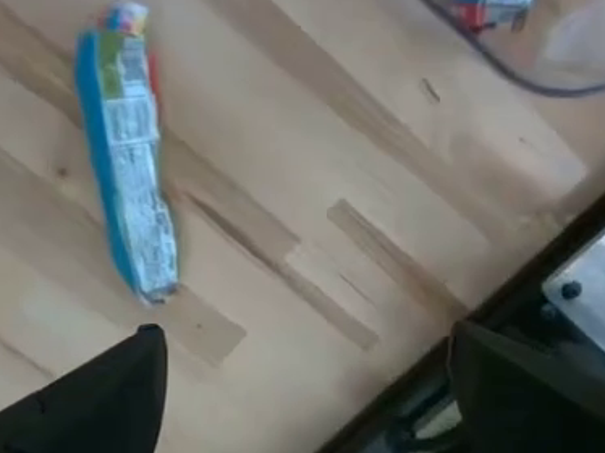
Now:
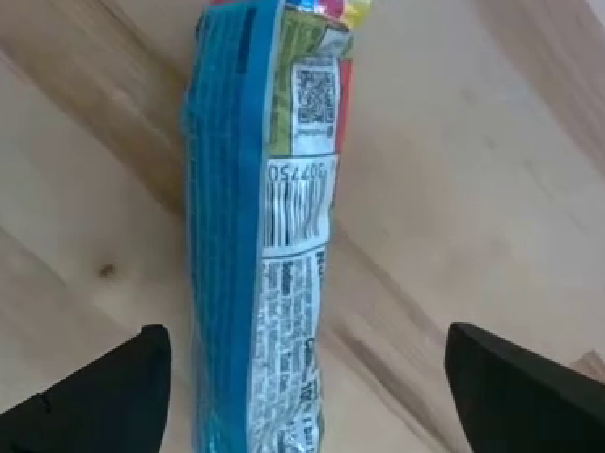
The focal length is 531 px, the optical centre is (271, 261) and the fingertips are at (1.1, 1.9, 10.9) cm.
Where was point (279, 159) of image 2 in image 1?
[116, 99]
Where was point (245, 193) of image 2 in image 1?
[102, 115]
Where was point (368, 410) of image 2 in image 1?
[216, 243]
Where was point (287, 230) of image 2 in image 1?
[127, 132]
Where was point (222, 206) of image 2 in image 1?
[96, 123]
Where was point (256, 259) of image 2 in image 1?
[109, 146]
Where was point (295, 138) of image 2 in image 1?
[124, 88]
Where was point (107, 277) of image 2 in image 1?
[64, 176]
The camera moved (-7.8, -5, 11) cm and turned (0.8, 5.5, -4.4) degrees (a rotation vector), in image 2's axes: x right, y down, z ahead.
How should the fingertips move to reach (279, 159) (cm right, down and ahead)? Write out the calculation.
Same point in image 1: (116, 99)
Lens distortion: small
Corrected for the turn = (116, 99) rotated by (-0.8, -5.5, 4.4) degrees = (73, 88)
Disparity in x = 73 - 279 = -206 px
Pixels from centre = 73 - 271 = -198 px
Depth = (focal length * move right - pixels from centre * move ahead) / disparity = (531 * (-7.8) - (-198) * 11) / (-206) = (-4141.8 - (-2178)) / (-206) = -1963.8 / (-206) = 9.5 cm
Right of the camera = (x - centre x) * depth / focal length = (279 - 271) * 9.5 / 531 = 0.1 cm
Down from the camera = (y - centre y) * depth / focal length = (159 - 261) * 9.5 / 531 = -1.8 cm
Offset = (right, down, depth) - fingertips = (0.1, -1.8, 9.5) - (1.1, 1.9, 10.9) = (-1.0, -3.7, -1.4) cm
Between the fingers? no
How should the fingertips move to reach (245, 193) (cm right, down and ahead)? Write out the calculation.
Same point in image 1: (102, 115)
Lens distortion: small
Corrected for the turn = (102, 115) rotated by (-0.8, -5.5, 4.4) degrees = (57, 103)
Disparity in x = 57 - 245 = -188 px
Pixels from centre = 57 - 271 = -214 px
Depth = (focal length * move right - pixels from centre * move ahead) / disparity = (531 * (-7.8) - (-214) * 11) / (-188) = (-4141.8 - (-2354)) / (-188) = -1787.8 / (-188) = 9.5 cm
Right of the camera = (x - centre x) * depth / focal length = (245 - 271) * 9.5 / 531 = -0.5 cm
Down from the camera = (y - centre y) * depth / focal length = (193 - 261) * 9.5 / 531 = -1.2 cm
Offset = (right, down, depth) - fingertips = (-0.5, -1.2, 9.5) - (1.1, 1.9, 10.9) = (-1.6, -3.1, -1.4) cm
Between the fingers? no
